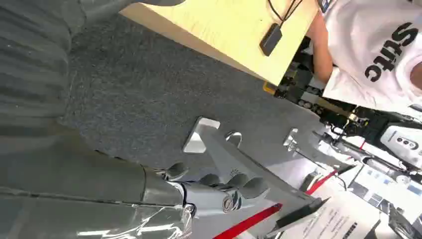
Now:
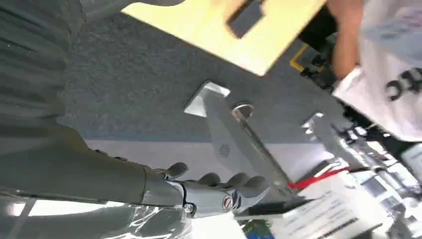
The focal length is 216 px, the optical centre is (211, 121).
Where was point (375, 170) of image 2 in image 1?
[364, 160]
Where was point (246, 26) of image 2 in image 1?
[272, 45]
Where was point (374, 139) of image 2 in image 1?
[353, 134]
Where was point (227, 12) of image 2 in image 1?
[260, 36]
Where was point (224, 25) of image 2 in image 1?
[258, 47]
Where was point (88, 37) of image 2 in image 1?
[95, 95]
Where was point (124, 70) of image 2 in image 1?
[127, 120]
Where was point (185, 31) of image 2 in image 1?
[237, 54]
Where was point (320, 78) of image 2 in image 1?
[291, 95]
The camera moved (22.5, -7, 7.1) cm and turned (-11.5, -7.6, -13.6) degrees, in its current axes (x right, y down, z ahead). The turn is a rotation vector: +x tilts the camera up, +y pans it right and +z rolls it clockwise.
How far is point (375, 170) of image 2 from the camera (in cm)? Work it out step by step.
Match in image 1: (364, 160)
Lens distortion: small
Corrected for the turn = (364, 160) rotated by (11.5, 7.6, 13.6) degrees = (395, 159)
Disparity in x = 395 - 375 = 20 px
Pixels from centre = 395 - 211 = 184 px
Depth = (focal length · move right - pixels from centre · move ahead) / disparity = (216 · 22.5 - 184 · 7.1) / 20 = (4860 - 1306.4) / 20 = 3553.6 / 20 = 177.7 cm
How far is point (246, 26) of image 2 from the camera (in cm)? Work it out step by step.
Match in image 1: (272, 45)
Lens distortion: small
Corrected for the turn = (272, 45) rotated by (11.5, 7.6, 13.6) degrees = (336, 10)
Disparity in x = 336 - 246 = 90 px
Pixels from centre = 336 - 211 = 125 px
Depth = (focal length · move right - pixels from centre · move ahead) / disparity = (216 · 22.5 - 125 · 7.1) / 90 = (4860 - 887.5) / 90 = 3972.5 / 90 = 44.1 cm
